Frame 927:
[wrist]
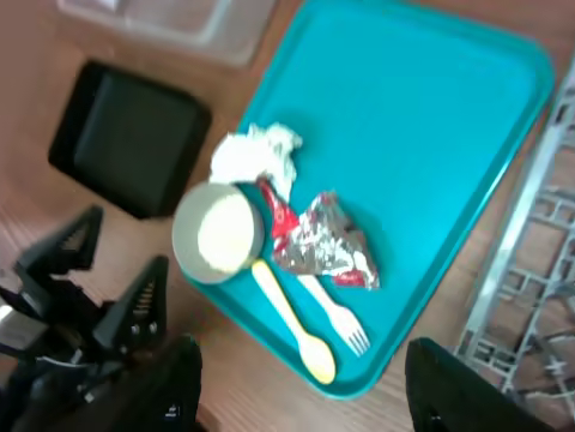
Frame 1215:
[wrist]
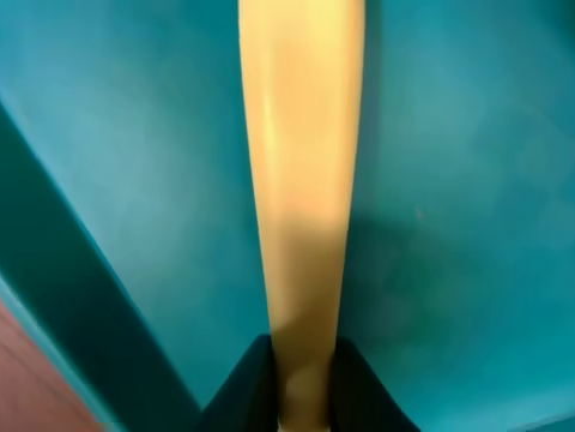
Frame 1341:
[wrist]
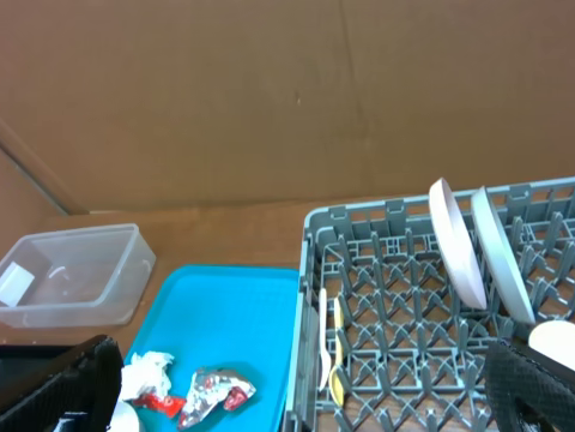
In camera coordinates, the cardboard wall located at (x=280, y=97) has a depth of 67 cm.
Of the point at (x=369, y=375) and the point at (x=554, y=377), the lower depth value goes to the point at (x=554, y=377).
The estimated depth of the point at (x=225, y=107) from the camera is 71 cm.
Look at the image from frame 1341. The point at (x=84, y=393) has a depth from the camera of 8 cm.
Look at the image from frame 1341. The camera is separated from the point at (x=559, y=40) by 50 cm.
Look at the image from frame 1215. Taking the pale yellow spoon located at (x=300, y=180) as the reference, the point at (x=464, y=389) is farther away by 4 cm.
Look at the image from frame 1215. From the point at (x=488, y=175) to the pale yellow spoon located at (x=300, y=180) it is 5 cm.
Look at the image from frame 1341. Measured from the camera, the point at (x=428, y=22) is 52 cm away.
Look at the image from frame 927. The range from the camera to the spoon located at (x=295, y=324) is 44 cm.
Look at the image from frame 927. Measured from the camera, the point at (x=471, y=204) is 38 cm away.
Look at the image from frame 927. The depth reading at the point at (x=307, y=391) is 44 cm.
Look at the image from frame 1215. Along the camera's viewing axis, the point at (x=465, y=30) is 8 cm out.
